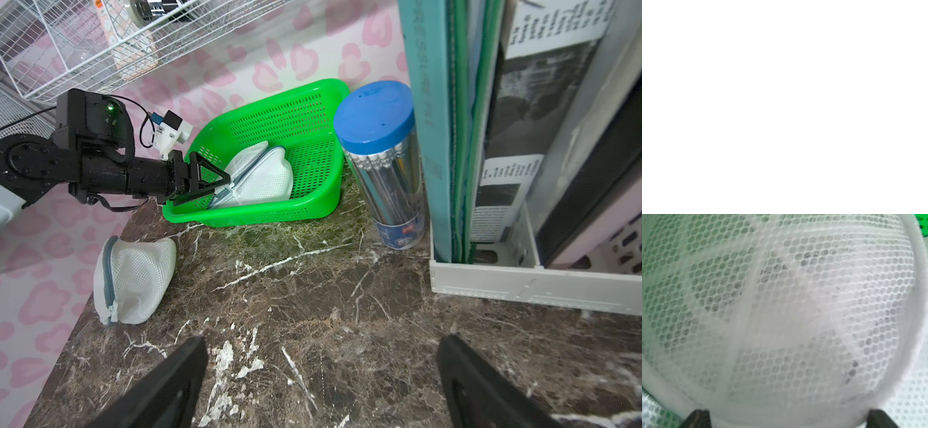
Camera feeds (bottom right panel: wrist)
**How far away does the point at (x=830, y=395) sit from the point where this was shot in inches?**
3.7

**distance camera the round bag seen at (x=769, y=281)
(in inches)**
3.6

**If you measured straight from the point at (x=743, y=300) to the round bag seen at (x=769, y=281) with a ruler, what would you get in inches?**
0.5

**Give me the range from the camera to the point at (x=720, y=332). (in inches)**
3.7

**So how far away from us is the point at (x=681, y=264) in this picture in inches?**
3.8

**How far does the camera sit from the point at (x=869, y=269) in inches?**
3.9

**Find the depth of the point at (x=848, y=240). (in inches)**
3.8

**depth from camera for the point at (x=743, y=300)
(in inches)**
3.7

